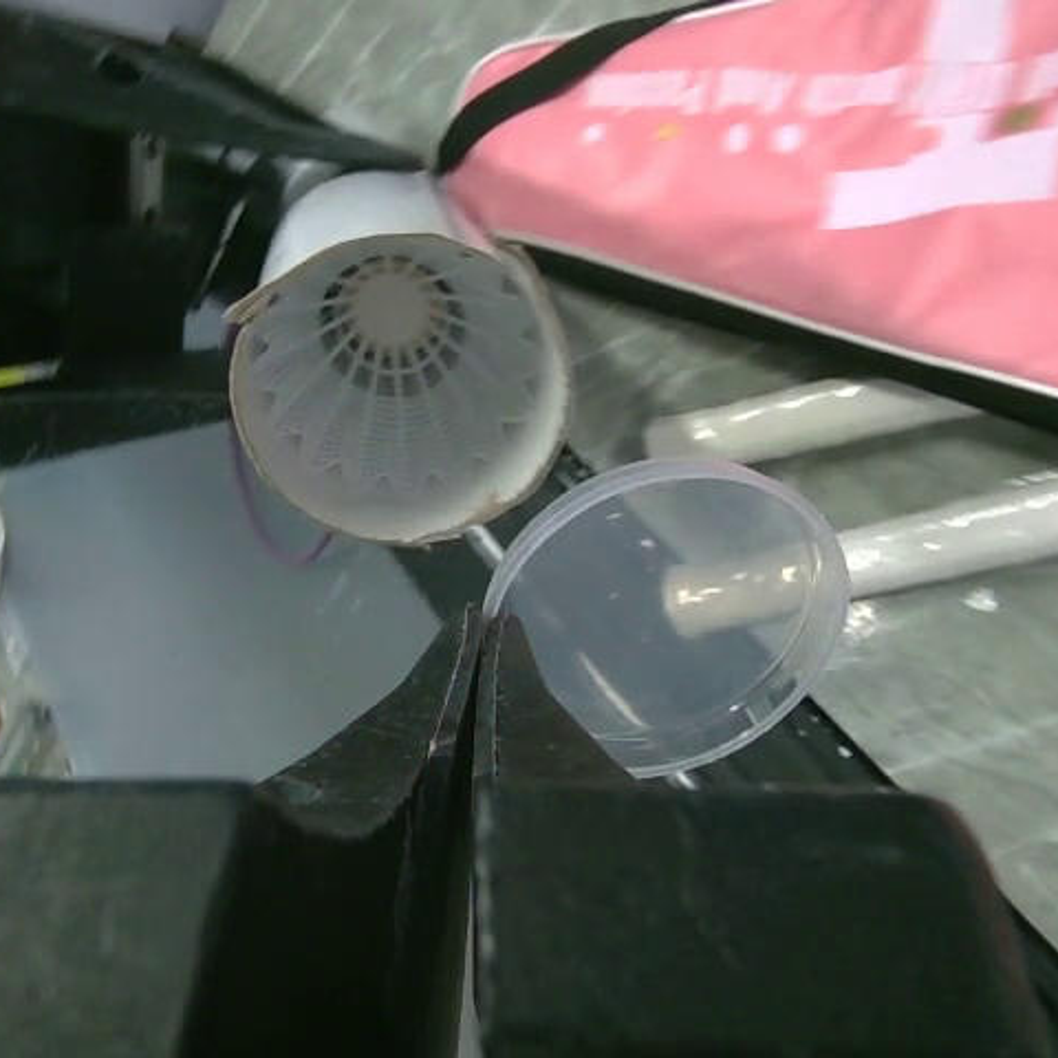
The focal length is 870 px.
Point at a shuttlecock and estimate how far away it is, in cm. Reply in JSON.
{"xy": [386, 375], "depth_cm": 18.9}
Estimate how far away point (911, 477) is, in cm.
33.3
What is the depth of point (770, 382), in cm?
37.0
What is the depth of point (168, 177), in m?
0.266
